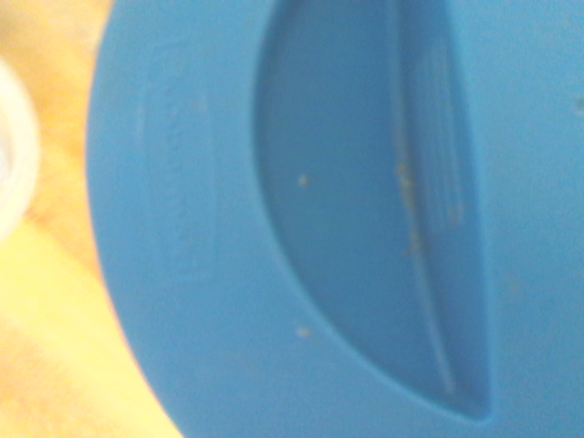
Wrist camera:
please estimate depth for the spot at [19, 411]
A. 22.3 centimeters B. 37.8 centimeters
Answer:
B
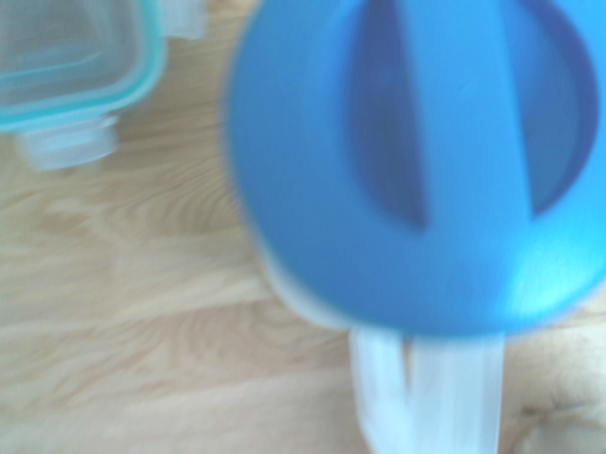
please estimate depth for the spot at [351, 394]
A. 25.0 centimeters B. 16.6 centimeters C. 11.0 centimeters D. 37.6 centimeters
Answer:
D
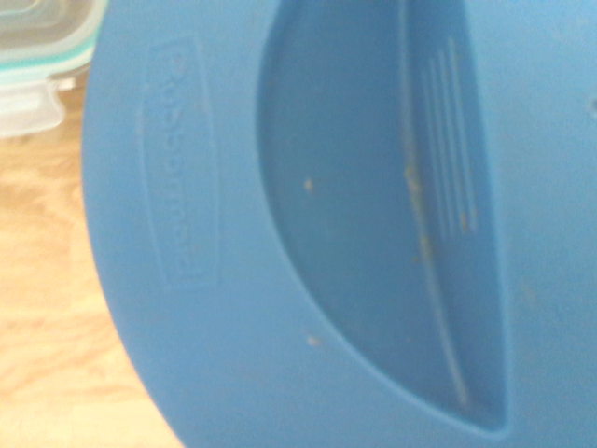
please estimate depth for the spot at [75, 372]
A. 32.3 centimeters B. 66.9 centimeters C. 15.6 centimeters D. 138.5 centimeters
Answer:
A
